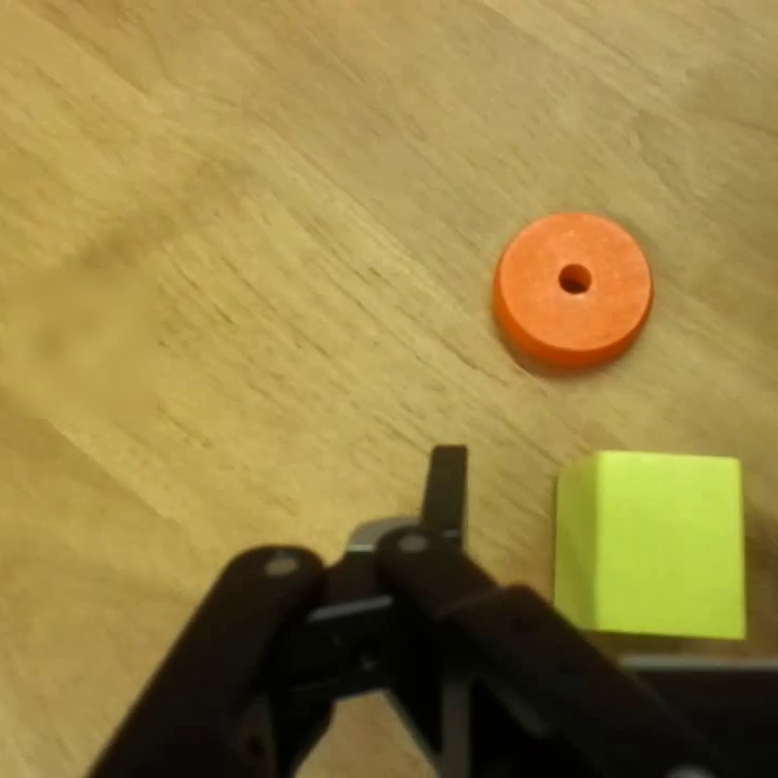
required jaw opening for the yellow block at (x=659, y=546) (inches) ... 1.6
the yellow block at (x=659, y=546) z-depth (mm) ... 150
